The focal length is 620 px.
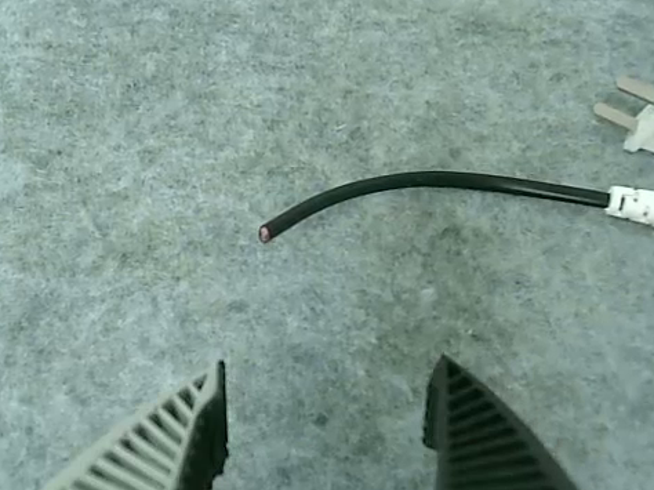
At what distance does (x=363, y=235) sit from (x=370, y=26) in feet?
0.293

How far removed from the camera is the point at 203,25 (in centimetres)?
23.7

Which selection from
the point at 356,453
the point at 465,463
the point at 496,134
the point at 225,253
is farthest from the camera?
the point at 496,134

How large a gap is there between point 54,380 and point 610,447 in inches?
6.19

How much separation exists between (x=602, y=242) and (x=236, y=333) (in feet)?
0.393

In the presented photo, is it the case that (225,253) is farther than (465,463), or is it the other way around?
(225,253)

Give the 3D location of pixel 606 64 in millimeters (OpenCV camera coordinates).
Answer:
(102, -66, 240)

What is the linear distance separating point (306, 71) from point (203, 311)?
3.91 inches

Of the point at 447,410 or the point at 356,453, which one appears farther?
the point at 356,453

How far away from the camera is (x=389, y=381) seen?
0.591ft

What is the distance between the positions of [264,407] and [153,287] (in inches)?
1.98

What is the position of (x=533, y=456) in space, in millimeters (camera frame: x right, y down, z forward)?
(32, 33, 98)

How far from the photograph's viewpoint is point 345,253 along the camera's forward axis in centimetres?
19.8

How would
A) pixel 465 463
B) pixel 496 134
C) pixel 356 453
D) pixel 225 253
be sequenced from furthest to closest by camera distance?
pixel 496 134, pixel 225 253, pixel 356 453, pixel 465 463

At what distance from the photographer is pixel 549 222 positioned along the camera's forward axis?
0.682ft

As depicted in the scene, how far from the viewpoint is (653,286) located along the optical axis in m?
0.200

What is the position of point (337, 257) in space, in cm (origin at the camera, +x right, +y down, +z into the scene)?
(0.3, 0.4, 19.7)

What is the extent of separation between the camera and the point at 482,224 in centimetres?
20.6

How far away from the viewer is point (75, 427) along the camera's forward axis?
167 millimetres

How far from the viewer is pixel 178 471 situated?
0.303 feet

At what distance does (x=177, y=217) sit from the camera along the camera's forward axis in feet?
0.655

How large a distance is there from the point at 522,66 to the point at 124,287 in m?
0.162

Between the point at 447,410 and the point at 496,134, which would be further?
the point at 496,134
